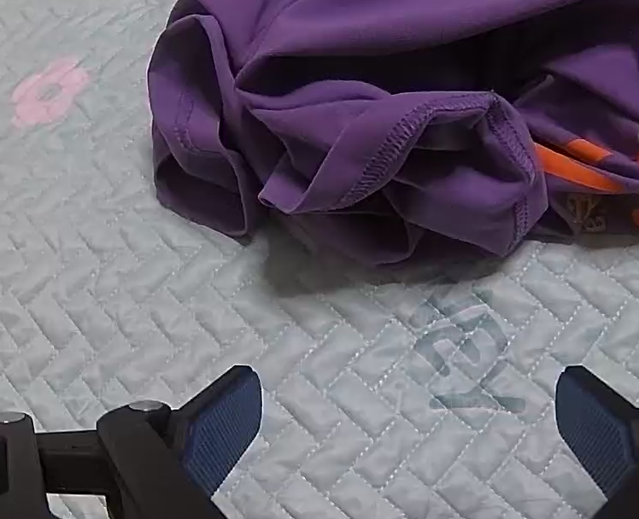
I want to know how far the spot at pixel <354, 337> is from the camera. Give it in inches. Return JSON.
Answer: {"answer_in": 10.6}
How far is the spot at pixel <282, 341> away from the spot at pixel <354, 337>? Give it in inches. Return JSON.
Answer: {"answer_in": 1.2}
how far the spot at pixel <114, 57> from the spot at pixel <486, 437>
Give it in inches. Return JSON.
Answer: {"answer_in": 11.2}
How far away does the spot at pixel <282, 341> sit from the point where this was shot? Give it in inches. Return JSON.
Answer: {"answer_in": 10.7}
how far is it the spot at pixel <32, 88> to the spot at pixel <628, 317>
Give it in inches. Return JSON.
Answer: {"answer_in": 13.6}
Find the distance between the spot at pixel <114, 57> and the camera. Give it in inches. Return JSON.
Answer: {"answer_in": 13.6}
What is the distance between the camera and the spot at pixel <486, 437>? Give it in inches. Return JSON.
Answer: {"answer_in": 9.6}
